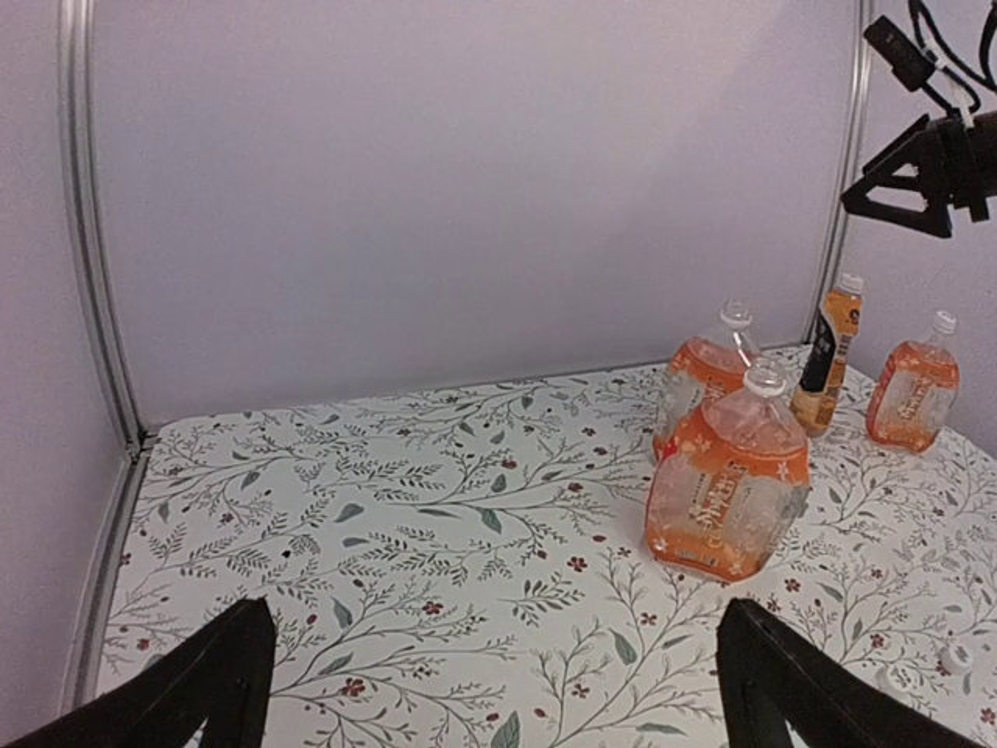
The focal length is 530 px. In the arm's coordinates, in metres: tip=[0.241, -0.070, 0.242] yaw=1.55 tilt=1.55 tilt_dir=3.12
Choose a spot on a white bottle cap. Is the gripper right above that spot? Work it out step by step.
White bottle cap: at (764, 377)
Going straight down, the gripper lands: below the image
Error right in the image ≈ 0.191 m
Error up in the image ≈ 0.241 m
Image right, in the arm's axes = (cos(yaw), sin(yaw)) = (cos(1.55), sin(1.55)) = (0.021, 1.000)
Image up, in the arm's axes = (-sin(yaw), cos(yaw)) = (-1.000, 0.021)
Move = error right × image right + error up × image up = 0.191 × (0.021, 1.000) + 0.241 × (-1.000, 0.021) = (-0.237, 0.196) m
Goal = tip + move = (0.241, -0.070) + (-0.237, 0.196) = (0.004, 0.126) m
Distance to move = √((-0.237)² + 0.196²) = 0.308 m
Lined up (within 0.02 m)? 0.308 ≥ 0.02, so no
